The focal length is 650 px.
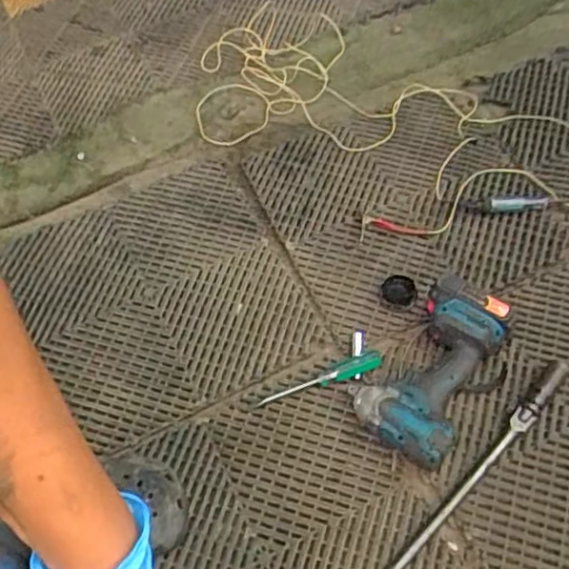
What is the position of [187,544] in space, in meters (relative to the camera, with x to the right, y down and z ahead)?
(-0.120, 0.320, 0.796)

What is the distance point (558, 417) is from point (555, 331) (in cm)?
12.9

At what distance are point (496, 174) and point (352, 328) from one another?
0.33 metres

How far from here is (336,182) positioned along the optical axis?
41.93 inches

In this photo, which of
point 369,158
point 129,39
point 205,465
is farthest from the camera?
point 129,39

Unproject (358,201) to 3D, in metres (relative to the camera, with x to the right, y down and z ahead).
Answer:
(0.119, -0.133, 1.044)

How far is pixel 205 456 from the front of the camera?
857mm

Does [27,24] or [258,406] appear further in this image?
[27,24]

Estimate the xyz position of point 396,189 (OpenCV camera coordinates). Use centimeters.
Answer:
(17.7, -15.1, 103.9)

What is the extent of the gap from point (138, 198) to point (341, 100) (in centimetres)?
40.4

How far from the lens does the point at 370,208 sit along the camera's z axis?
1027 mm

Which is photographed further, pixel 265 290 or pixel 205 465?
pixel 265 290

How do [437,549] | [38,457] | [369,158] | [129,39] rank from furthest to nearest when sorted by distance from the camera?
[129,39] → [369,158] → [437,549] → [38,457]

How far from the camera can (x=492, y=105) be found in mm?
1111

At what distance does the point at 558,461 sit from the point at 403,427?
0.20 m

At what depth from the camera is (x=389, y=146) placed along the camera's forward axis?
109.1cm

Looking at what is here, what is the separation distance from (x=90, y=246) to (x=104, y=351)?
19.3 centimetres

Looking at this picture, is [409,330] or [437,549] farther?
[409,330]

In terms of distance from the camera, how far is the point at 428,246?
980 mm

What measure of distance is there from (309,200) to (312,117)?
183 mm

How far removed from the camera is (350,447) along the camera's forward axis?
837 mm

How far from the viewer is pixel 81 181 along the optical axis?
1133 mm

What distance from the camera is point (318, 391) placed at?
876 mm
